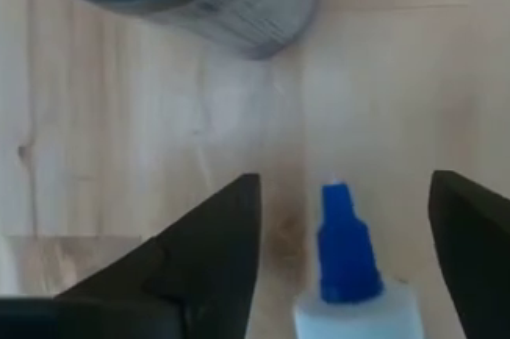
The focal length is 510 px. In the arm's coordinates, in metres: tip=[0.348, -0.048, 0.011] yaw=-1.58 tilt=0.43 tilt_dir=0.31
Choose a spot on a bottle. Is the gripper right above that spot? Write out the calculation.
Bottle: at (359, 327)
Where the gripper would land: (357, 183)
Error right in the image ≈ 0.001 m
Error up in the image ≈ -0.026 m
Image right, in the arm's axes = (cos(yaw), sin(yaw)) = (cos(-1.58), sin(-1.58)) = (-0.009, -1.000)
Image up, in the arm's axes = (-sin(yaw), cos(yaw)) = (1.000, -0.009)
Move = error right · image right + error up · image up = 0.001 · (-0.009, -1.000) + (-0.026) · (1.000, -0.009) = (-0.026, -0.001) m
Target = tip + move = (0.348, -0.048) + (-0.026, -0.001) = (0.322, -0.049) m
Distance to move = √((-0.026)² + (-0.001)²) = 0.026 m
Lined up (within 0.02 m)? 0.026 ≥ 0.02, so no
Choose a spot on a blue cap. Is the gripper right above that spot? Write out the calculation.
Blue cap: at (349, 272)
Where the gripper would land: (357, 183)
Error right in the image ≈ -0.001 m
Error up in the image ≈ -0.017 m
Image right, in the arm's axes = (cos(yaw), sin(yaw)) = (cos(-1.58), sin(-1.58)) = (-0.009, -1.000)
Image up, in the arm's axes = (-sin(yaw), cos(yaw)) = (1.000, -0.009)
Move = error right · image right + error up · image up = -0.001 · (-0.009, -1.000) + (-0.017) · (1.000, -0.009) = (-0.017, 0.001) m
Target = tip + move = (0.348, -0.048) + (-0.017, 0.001) = (0.331, -0.047) m
Distance to move = √((-0.017)² + 0.001²) = 0.017 m
Lined up (within 0.02 m)? 0.017 < 0.02, so yes
